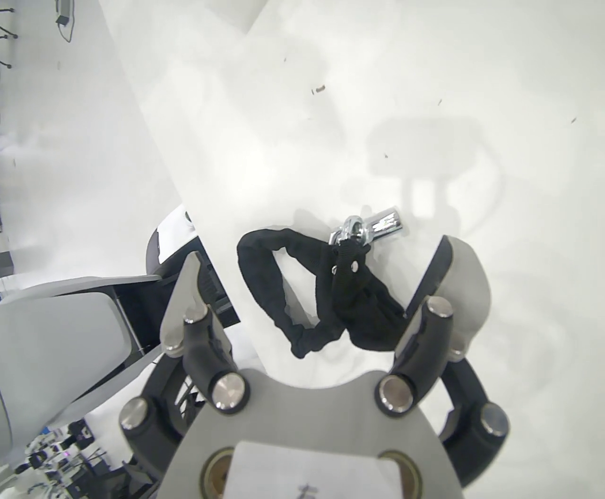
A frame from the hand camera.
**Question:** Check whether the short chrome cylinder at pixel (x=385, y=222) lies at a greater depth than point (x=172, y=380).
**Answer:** yes

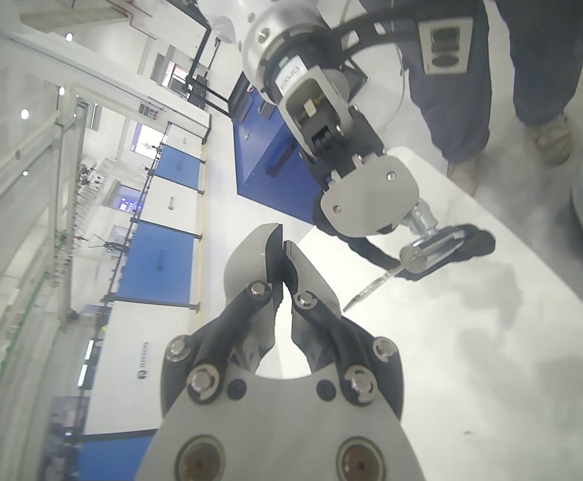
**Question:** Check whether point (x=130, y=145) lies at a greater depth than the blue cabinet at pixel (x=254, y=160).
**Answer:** yes

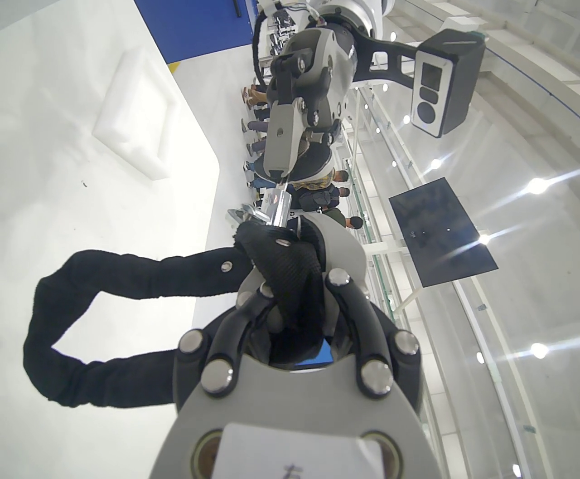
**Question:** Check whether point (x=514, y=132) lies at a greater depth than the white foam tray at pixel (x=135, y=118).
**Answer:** yes

